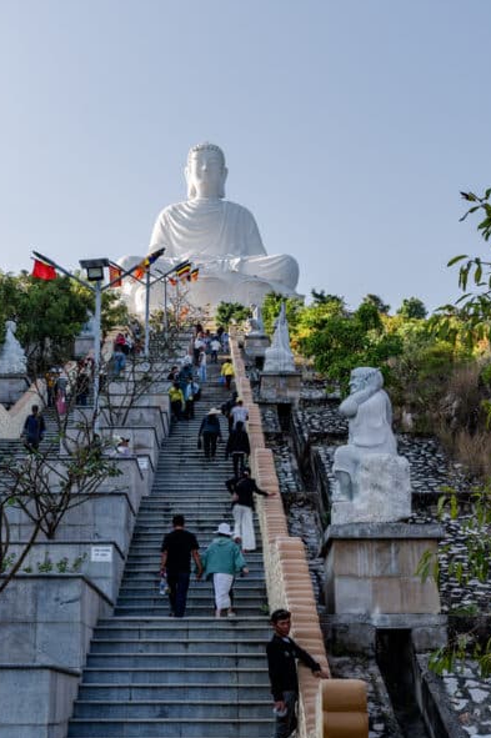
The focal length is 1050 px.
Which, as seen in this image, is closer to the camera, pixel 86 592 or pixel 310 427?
pixel 86 592

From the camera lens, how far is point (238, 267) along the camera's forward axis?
47.6 metres

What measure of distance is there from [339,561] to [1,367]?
15937mm

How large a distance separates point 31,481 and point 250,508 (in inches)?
149

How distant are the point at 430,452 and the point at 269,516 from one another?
9745mm

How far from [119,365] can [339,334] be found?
301 inches

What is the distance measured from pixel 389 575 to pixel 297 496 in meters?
6.42

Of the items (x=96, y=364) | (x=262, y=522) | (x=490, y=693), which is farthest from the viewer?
(x=96, y=364)

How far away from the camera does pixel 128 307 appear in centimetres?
4653

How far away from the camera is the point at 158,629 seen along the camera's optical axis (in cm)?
1209

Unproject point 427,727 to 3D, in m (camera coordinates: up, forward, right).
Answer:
(-3.86, 11.25, 1.96)

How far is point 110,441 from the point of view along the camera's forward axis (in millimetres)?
17774

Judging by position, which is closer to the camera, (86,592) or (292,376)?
(86,592)

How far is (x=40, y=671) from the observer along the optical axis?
9.16 m

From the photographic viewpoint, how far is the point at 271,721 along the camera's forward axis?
1015cm

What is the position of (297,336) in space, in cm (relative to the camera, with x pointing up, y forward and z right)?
(116, 3758, 187)

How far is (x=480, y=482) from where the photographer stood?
789 inches

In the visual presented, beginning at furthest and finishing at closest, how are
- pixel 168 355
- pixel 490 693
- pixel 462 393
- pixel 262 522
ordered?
pixel 168 355 → pixel 462 393 → pixel 262 522 → pixel 490 693

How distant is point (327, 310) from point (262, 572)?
935 inches

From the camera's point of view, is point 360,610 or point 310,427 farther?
point 310,427

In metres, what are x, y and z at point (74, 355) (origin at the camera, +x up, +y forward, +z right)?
(0.47, 35.70, -5.86)

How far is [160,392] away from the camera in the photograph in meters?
23.9

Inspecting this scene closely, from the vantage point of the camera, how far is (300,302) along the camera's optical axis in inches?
1767
